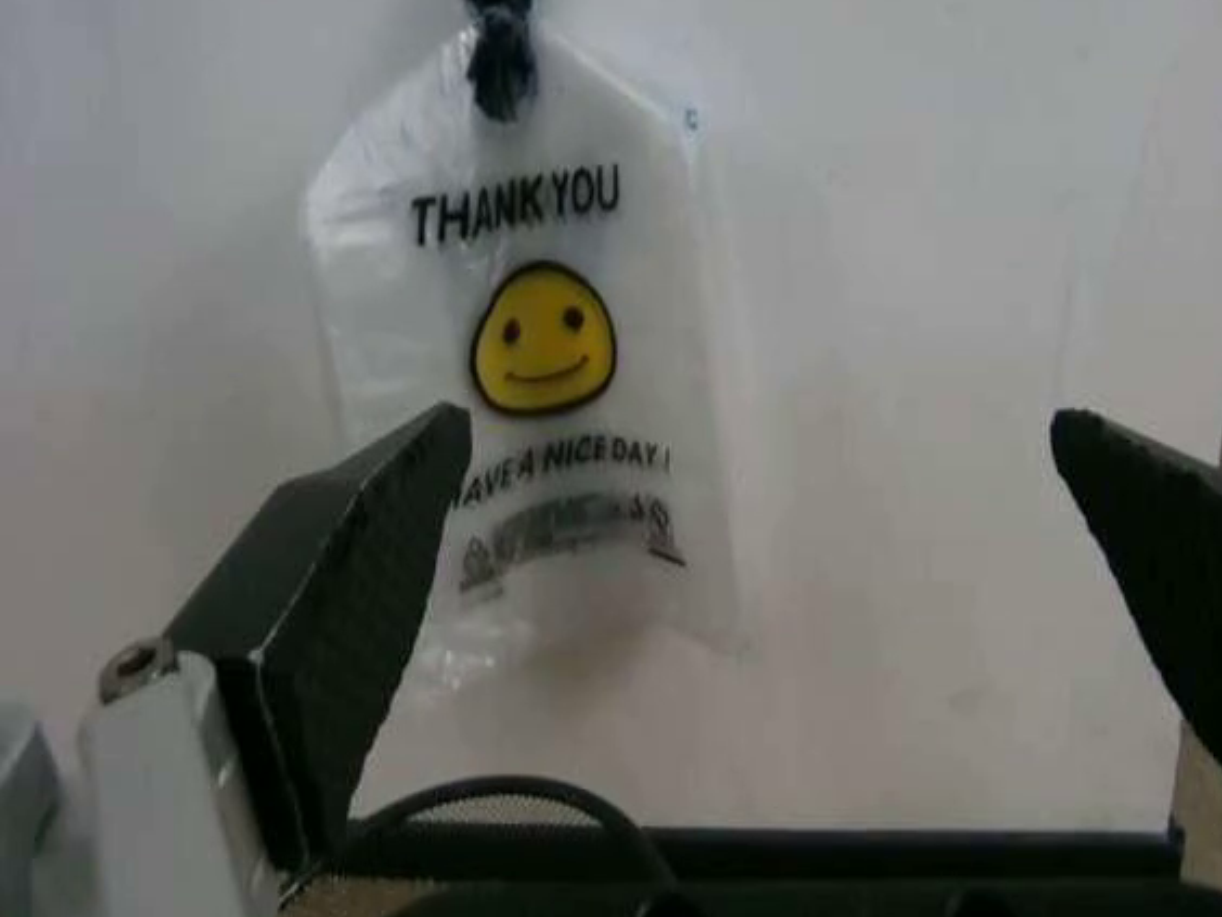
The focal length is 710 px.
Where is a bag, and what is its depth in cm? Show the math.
Position in the image: (534, 386)
Edges: (336, 376), (702, 321)
Apparent span = √((702 − 336)² + (376 − 321)²) = 370 px
Actual span ≈ 26.1 cm
Distance from the camera = focal length × actual span ÷ apparent span = 710 × 26.1 ÷ 370 = 50.1 cm
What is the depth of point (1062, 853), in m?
0.62
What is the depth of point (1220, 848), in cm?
65.4
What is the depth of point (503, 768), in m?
0.66
